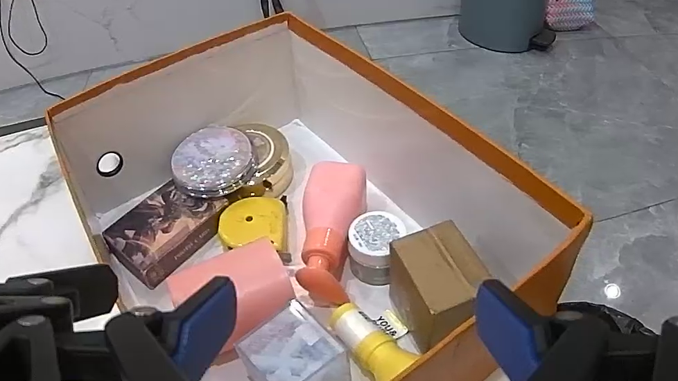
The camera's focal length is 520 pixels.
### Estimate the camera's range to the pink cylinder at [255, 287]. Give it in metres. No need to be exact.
0.30 m

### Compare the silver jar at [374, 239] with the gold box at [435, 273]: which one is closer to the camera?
the gold box

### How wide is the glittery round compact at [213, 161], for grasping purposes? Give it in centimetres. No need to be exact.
7 cm

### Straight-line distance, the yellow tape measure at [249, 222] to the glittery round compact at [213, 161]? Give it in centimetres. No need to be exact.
6 cm

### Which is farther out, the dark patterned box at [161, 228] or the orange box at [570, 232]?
the dark patterned box

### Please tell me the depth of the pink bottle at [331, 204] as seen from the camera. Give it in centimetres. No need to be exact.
36 cm

